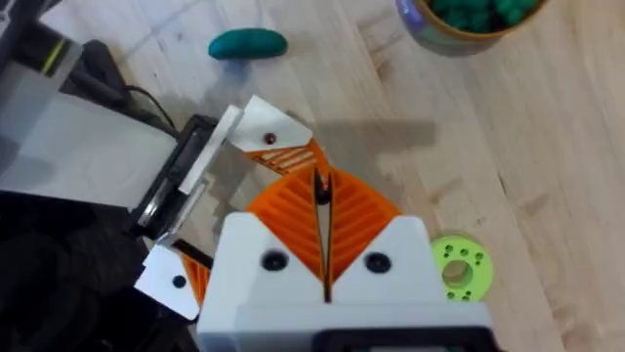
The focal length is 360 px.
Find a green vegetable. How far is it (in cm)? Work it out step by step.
Position in the image: (250, 43)
Opposite edges: (210, 44), (287, 44)
Size in the image = 287 - 210 = 77 px
True size ≈ 8.9 cm
Depth = focal length × true size / size in the image = 360 × 8.9 / 77 = 41.6 cm
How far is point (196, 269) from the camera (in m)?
0.276
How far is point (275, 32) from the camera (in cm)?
41.5
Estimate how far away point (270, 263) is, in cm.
13.7
